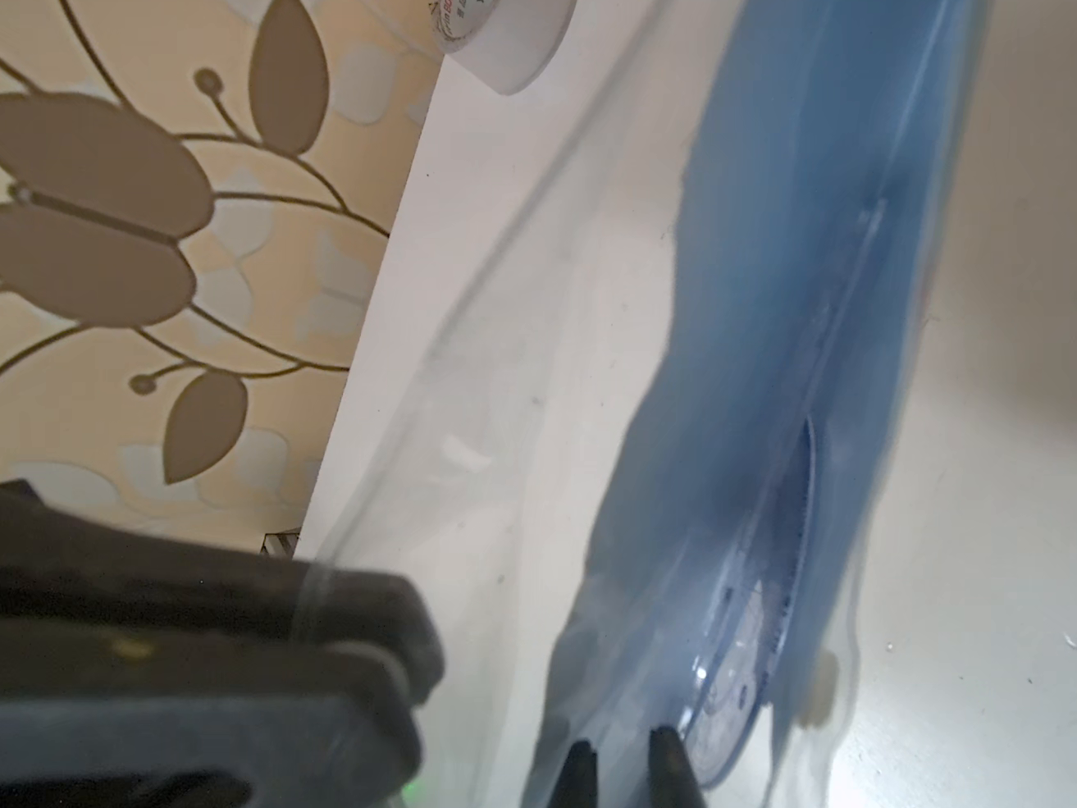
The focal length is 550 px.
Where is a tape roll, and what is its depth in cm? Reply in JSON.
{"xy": [501, 18], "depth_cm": 33.1}
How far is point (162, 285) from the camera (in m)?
0.456
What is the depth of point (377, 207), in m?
0.534
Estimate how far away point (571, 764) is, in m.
0.086
